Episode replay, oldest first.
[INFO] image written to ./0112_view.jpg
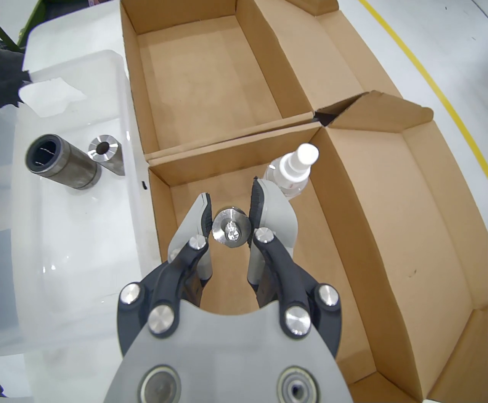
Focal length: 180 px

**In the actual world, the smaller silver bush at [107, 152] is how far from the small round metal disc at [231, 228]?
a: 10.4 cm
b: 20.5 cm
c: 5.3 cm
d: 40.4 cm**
b: 20.5 cm

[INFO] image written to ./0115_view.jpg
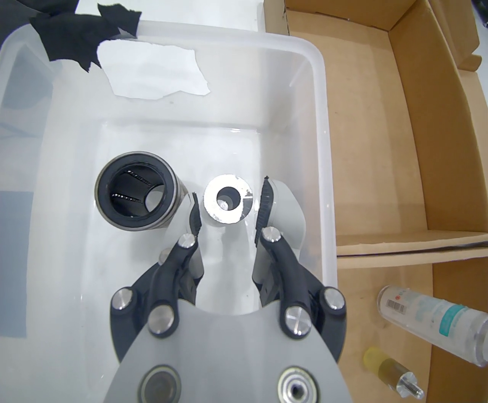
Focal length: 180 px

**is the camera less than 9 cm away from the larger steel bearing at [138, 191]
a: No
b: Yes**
a: No

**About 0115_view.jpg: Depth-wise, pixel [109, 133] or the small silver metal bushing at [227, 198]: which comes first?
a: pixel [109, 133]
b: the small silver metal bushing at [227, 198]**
b: the small silver metal bushing at [227, 198]

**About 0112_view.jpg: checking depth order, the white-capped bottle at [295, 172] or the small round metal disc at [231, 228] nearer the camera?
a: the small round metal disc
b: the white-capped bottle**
a: the small round metal disc

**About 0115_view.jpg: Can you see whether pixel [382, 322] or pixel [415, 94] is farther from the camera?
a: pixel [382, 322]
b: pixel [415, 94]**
b: pixel [415, 94]

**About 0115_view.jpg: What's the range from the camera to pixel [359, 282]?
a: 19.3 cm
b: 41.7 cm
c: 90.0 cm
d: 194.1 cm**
a: 19.3 cm

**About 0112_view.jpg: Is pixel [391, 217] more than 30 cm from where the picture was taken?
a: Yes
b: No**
b: No

